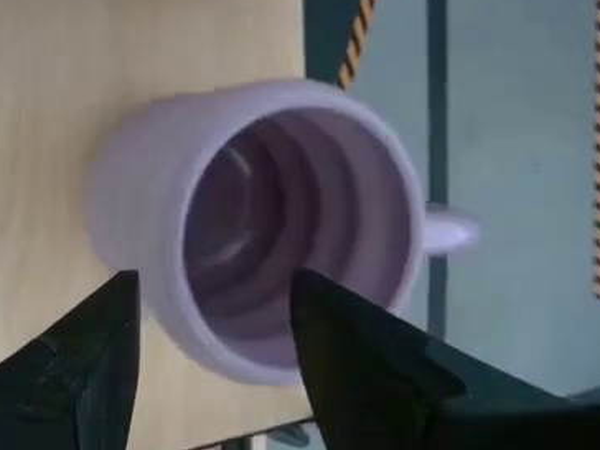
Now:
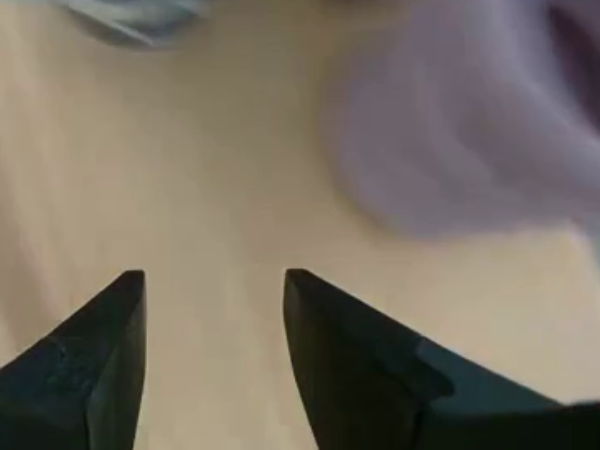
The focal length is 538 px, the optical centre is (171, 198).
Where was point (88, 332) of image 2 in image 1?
on the gripper
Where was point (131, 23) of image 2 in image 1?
out of view
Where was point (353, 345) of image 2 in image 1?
on the gripper
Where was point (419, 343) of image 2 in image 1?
on the gripper
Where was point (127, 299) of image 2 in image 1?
on the gripper
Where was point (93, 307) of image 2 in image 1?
on the gripper
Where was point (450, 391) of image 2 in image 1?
on the gripper
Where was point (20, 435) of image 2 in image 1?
on the gripper
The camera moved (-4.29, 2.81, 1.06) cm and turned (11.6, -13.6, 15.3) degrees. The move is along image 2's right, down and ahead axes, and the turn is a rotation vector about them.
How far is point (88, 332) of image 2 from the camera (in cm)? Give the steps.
Same point in image 1: it moves with the camera, so can't triangulate
Depth by eye ~ 7.6 cm
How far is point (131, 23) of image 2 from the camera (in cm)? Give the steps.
Same point in image 1: out of view, so can't triangulate
Depth by eye ~ 37.4 cm
